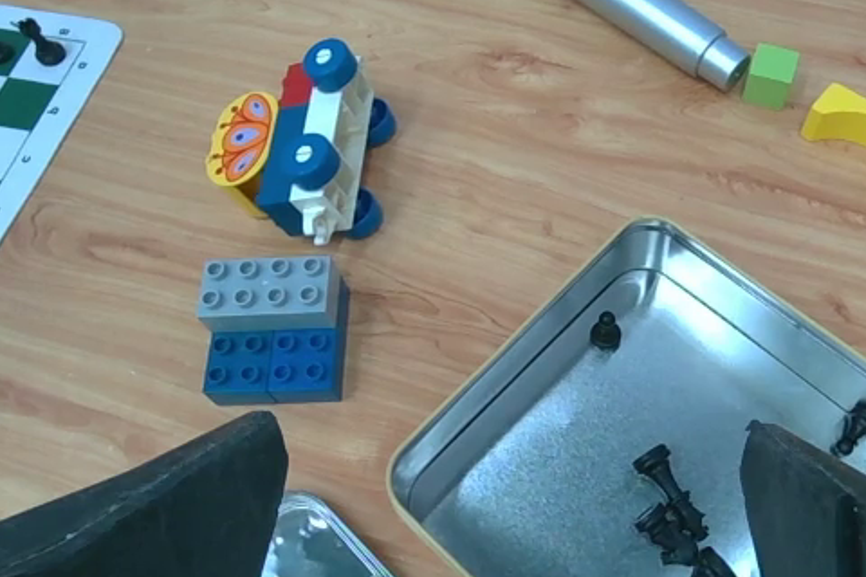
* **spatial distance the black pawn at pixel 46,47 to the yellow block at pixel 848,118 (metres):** 0.495
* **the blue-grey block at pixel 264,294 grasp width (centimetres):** 3.4
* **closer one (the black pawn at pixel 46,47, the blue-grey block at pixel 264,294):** blue-grey block
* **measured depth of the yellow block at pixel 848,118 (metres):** 0.431
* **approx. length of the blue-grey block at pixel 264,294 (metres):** 0.067
